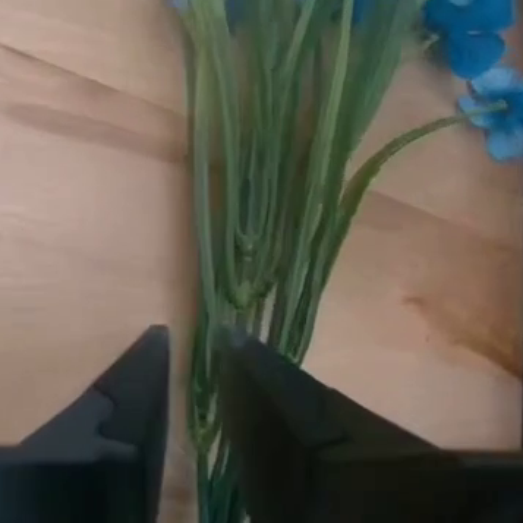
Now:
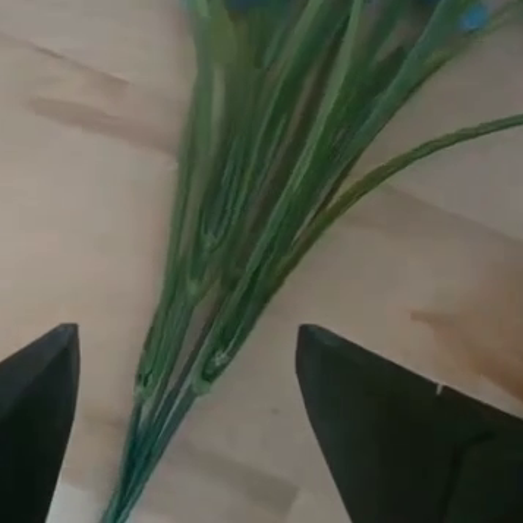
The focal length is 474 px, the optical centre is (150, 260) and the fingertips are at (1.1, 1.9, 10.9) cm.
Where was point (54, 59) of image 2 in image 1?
[28, 61]
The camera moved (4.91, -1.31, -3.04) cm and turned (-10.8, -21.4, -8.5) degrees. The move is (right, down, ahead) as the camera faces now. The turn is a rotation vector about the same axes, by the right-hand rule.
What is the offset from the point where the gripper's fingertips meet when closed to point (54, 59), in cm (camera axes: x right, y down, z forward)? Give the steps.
In image 1: (28, 61)
Lens distortion: small
With the camera's turn undone = (28, 61) rotated by (10.8, 21.4, 8.5) degrees = (245, -55)
Disparity in x = 245 − 54 = 191 px
Pixels from centre = 245 − 150 = 95 px
Depth = (focal length × move right − pixels from centre × move ahead) / disparity = (474 × 4.91 − 95 × (-3.04)) / 191 = (2327.34 − (-288.8)) / 191 = 2616.14 / 191 = 13.7 cm
Right of the camera = (x − centre x) × depth / focal length = (54 − 150) × 13.7 / 474 = -2.8 cm
Down from the camera = (y − centre y) × depth / focal length = (59 − 260) × 13.7 / 474 = -5.8 cm
Offset = (right, down, depth) − fingertips = (-2.8, -5.8, 13.7) − (1.1, 1.9, 10.9) = (-3.9, -7.7, 2.8) cm
Between the fingers? no
